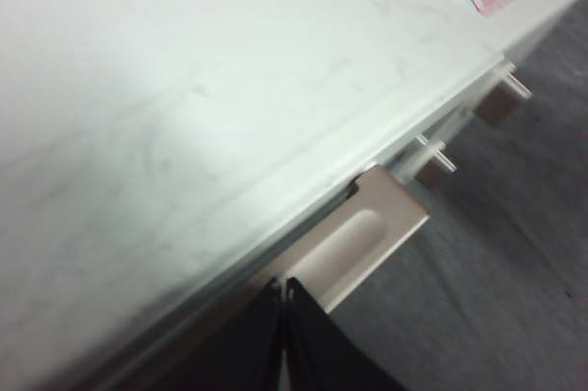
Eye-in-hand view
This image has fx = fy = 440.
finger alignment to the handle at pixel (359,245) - right by 23 mm, up by 5 mm
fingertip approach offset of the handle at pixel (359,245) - 19 mm
